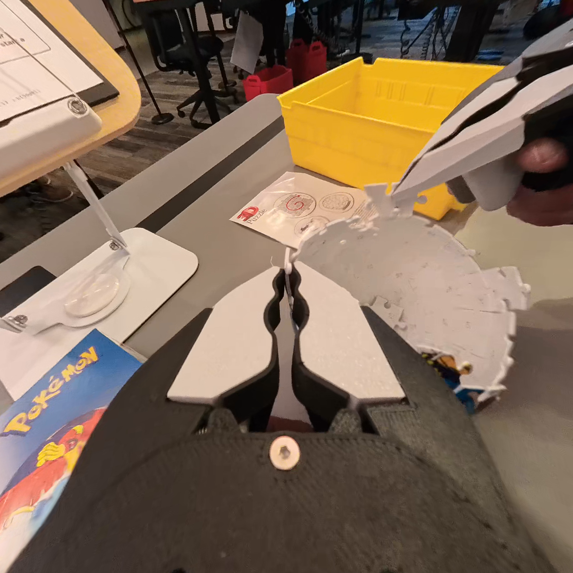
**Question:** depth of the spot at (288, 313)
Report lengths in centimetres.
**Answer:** 26.1 centimetres.

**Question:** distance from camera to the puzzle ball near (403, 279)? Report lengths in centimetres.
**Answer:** 17.7 centimetres.

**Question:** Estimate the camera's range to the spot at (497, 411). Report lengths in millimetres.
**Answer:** 188 millimetres.

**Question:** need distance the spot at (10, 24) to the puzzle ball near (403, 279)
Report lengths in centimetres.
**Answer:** 35.6 centimetres.

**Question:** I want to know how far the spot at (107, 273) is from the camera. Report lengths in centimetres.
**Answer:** 31.6 centimetres.

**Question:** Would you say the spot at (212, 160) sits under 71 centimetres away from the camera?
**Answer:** Yep.

